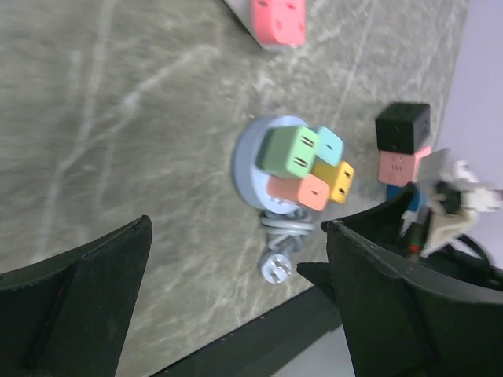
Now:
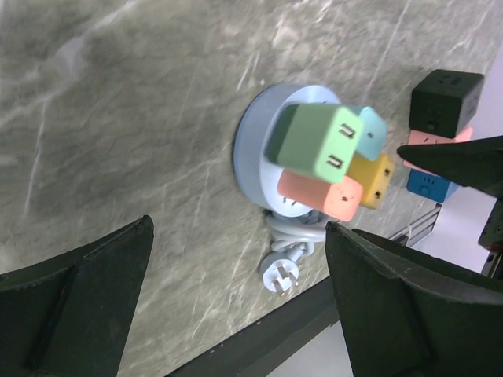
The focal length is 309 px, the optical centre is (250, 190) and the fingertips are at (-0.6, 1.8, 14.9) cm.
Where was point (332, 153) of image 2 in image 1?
[298, 156]
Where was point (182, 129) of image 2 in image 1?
[197, 149]
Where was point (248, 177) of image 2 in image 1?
[245, 183]
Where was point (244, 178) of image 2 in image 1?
[242, 185]
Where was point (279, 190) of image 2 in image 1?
[267, 191]
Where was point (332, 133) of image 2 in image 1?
[296, 142]
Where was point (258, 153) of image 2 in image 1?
[250, 163]
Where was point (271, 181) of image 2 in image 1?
[261, 184]
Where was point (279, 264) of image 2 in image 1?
[275, 258]
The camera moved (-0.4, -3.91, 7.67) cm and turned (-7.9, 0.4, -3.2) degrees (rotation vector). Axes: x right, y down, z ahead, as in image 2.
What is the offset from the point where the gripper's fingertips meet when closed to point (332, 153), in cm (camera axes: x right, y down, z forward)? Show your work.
Same point in image 1: (298, 156)
Lens distortion: small
Corrected for the turn = (298, 156) rotated by (7.9, -0.4, 3.2) degrees = (300, 115)
Disparity in y = 115 − 153 = -38 px
Pixels from centre = 115 − 190 = -75 px
Depth = (focal length × move down − pixels from centre × move ahead) ÷ disparity = (309 × (-3.91) − (-75) × 7.67) ÷ (-38) = (-1208.19 − (-575.25)) ÷ (-38) = -632.94 ÷ (-38) = 16.7 cm
Right of the camera = (x − centre x) × depth ÷ focal length = (332 − 250) × 16.7 ÷ 309 = 4.4 cm
Down from the camera = (y − centre y) × depth ÷ focal length = (153 − 190) × 16.7 ÷ 309 = -2.0 cm
From the fingertips = (right, down, depth) − fingertips = (4.4, -2.0, 16.7) − (-0.6, 1.8, 14.9) = (5.0, -3.8, 1.8) cm
Is that point where the fingertips would close? no
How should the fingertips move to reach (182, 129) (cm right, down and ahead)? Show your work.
Same point in image 1: (197, 149)
Lens distortion: small
Corrected for the turn = (197, 149) rotated by (7.9, -0.4, 3.2) degrees = (197, 101)
Disparity in y = 101 − 129 = -28 px
Pixels from centre = 101 − 190 = -89 px
Depth = (focal length × move down − pixels from centre × move ahead) ÷ disparity = (309 × (-3.91) − (-89) × 7.67) ÷ (-28) = (-1208.19 − (-682.63)) ÷ (-28) = -525.56 ÷ (-28) = 18.8 cm
Right of the camera = (x − centre x) × depth ÷ focal length = (182 − 250) × 18.8 ÷ 309 = -4.1 cm
Down from the camera = (y − centre y) × depth ÷ focal length = (129 − 190) × 18.8 ÷ 309 = -3.7 cm
From the fingertips = (right, down, depth) − fingertips = (-4.1, -3.7, 18.8) − (-0.6, 1.8, 14.9) = (-3.5, -5.5, 3.9) cm
Is that point where the fingertips would close? no
